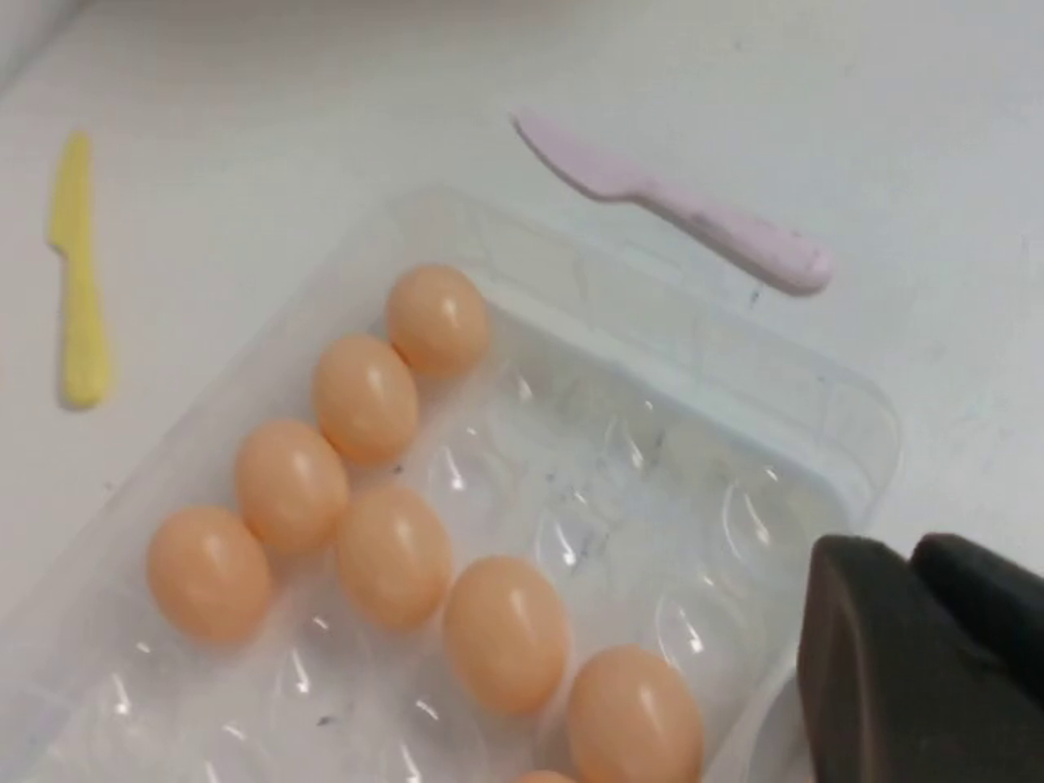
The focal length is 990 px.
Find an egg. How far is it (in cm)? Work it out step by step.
Pixel: (364, 397)
Edge pixels: (314, 400), (418, 400)
Size in the image = 418 − 314 = 104 px
Real size ≈ 4.3 cm
Distance = focal length × real size / size in the image = 990 × 4.3 / 104 = 40.9 cm
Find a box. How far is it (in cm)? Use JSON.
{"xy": [847, 429], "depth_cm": 39.6}
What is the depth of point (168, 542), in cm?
36.8
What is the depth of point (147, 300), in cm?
51.3
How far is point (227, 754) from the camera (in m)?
0.377
